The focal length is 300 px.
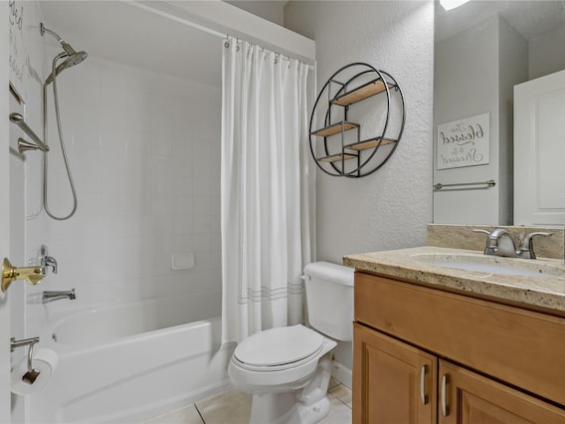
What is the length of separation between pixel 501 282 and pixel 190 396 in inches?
66.0

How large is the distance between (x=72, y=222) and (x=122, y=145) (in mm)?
648

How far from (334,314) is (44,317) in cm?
160

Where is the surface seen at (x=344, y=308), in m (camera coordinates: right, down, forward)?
(0.32, 0.49, 1.50)

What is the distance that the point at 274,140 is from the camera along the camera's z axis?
185 cm

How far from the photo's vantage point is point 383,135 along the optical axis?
1502 mm

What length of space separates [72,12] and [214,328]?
6.25 ft

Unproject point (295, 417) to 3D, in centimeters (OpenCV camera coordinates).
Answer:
(7, 101, 145)

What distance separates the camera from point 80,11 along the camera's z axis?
1.62 meters

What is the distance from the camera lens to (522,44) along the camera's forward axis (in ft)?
3.64

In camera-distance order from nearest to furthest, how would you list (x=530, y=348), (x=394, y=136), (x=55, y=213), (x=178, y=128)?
1. (x=530, y=348)
2. (x=394, y=136)
3. (x=55, y=213)
4. (x=178, y=128)

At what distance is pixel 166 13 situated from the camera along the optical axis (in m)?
1.57

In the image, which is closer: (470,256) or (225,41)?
(470,256)

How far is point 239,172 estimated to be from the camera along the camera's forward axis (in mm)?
1775

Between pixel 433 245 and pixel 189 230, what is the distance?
6.24 feet

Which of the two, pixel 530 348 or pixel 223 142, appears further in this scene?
pixel 223 142

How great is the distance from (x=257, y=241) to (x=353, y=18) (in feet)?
4.83

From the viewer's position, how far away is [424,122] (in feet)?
4.61

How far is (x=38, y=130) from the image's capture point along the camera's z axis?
5.40 feet

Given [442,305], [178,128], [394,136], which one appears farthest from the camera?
[178,128]

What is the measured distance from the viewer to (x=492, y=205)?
3.86 ft

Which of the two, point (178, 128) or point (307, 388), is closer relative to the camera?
point (307, 388)

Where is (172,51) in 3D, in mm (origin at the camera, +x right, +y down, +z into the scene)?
(-746, -1095, 2046)
